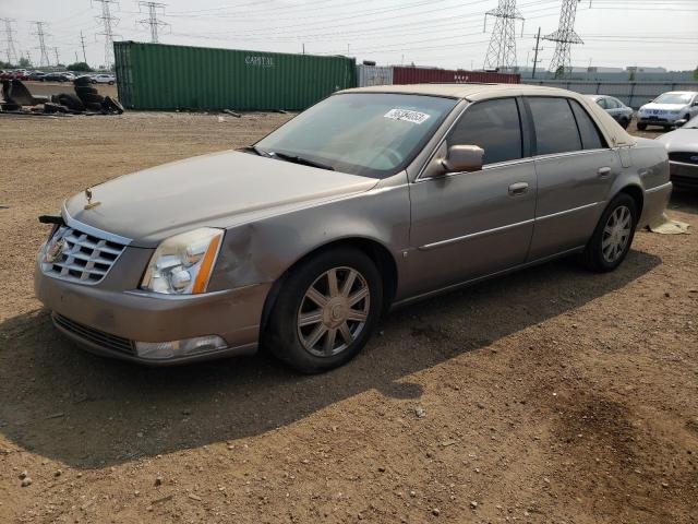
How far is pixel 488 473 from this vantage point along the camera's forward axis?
2.58 m

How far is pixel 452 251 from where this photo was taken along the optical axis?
3.74 metres

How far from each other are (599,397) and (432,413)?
100 cm

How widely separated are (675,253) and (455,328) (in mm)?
3353

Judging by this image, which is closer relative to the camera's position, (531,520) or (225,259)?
(531,520)

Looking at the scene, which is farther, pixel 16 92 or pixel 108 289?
pixel 16 92

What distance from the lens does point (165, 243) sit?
2744 mm

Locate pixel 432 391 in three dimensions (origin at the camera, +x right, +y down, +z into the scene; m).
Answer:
(0.47, 0.72, 3.20)

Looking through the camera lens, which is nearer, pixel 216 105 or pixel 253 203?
pixel 253 203

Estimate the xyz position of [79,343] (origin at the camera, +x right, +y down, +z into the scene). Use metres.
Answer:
(-1.39, 0.42, 2.93)

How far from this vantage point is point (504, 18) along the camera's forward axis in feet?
234

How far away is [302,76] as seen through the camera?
28094 mm

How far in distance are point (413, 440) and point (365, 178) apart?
1519 millimetres

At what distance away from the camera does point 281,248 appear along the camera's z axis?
2920 millimetres

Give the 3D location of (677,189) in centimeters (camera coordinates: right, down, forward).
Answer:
(492, -109, 853)

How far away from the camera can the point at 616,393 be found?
326 centimetres

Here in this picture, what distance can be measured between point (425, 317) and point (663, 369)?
155 cm

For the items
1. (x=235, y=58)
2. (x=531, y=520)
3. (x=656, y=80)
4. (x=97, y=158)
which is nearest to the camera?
(x=531, y=520)

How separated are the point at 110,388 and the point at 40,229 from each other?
3.30 meters

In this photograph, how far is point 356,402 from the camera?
10.0 ft

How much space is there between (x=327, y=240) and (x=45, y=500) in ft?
5.64

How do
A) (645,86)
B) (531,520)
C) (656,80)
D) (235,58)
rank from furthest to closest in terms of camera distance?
(656,80), (645,86), (235,58), (531,520)

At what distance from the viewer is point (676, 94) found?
22938 millimetres
